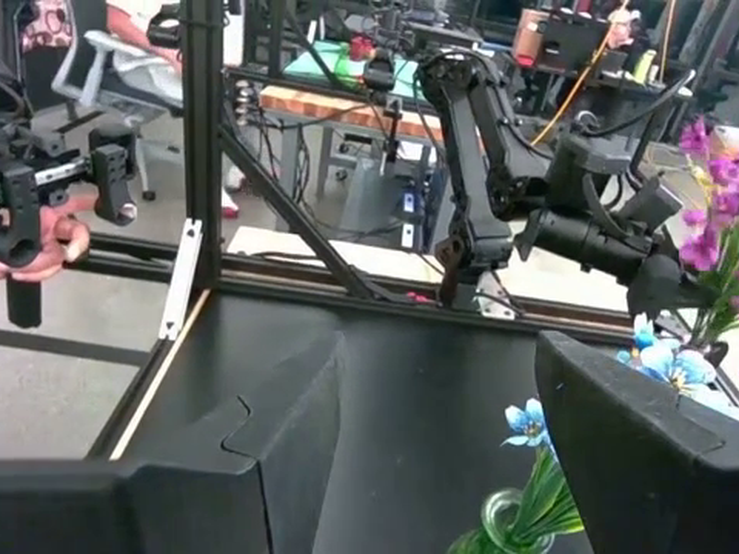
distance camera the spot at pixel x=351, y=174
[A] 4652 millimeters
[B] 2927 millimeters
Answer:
B
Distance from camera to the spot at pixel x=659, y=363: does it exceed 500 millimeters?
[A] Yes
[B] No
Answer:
B
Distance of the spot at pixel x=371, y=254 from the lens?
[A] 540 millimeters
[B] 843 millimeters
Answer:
B
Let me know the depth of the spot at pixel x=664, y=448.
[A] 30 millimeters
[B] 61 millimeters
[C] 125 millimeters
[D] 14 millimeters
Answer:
B
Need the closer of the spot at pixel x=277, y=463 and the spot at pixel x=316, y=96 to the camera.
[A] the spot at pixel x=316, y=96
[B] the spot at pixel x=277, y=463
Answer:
B
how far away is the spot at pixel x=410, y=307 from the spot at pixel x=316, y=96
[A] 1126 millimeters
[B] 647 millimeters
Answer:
A
